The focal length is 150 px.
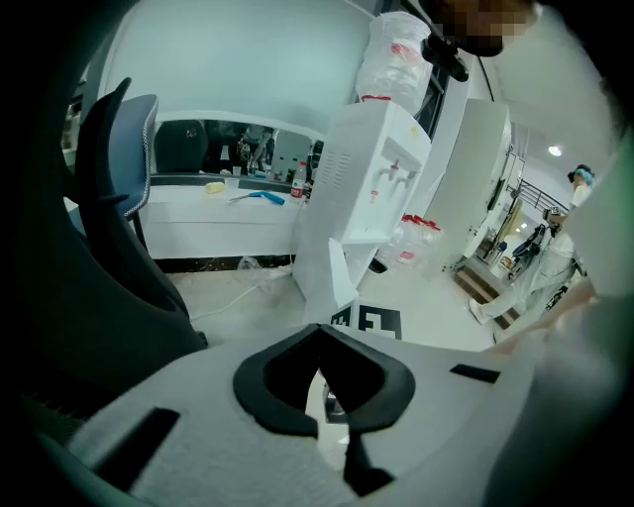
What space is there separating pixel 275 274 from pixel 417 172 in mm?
823

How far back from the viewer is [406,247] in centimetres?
100.6

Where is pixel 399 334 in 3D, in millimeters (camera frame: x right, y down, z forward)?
(89, 90, 137)

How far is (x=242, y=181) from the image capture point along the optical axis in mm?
791

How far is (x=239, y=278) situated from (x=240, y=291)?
87mm

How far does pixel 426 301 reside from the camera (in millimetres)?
1015

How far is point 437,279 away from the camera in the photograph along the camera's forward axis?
1378mm

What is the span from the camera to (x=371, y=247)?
690 millimetres

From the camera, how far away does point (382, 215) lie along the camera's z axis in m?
0.554

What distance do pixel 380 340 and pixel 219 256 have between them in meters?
0.811

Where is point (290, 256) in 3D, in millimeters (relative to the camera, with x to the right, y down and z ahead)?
(-159, 36, 883)

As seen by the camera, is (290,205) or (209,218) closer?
(209,218)

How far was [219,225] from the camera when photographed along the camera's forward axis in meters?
0.610

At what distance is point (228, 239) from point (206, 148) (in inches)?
27.47

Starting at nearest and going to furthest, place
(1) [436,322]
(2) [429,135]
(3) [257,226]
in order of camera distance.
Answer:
1. (3) [257,226]
2. (1) [436,322]
3. (2) [429,135]

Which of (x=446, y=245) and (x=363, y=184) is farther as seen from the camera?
(x=446, y=245)

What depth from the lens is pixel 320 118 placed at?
783mm

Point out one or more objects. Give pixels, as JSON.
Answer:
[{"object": "dispenser", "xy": [371, 189]}]
